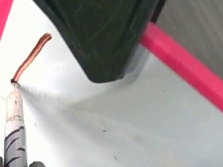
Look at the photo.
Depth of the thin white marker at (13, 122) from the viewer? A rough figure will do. Approximately 15 cm
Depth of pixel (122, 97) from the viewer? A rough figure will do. Approximately 14 cm
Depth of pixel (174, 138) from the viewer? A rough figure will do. Approximately 14 cm
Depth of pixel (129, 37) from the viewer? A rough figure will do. Approximately 11 cm
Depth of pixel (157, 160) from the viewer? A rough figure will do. Approximately 15 cm
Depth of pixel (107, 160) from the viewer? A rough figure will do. Approximately 17 cm
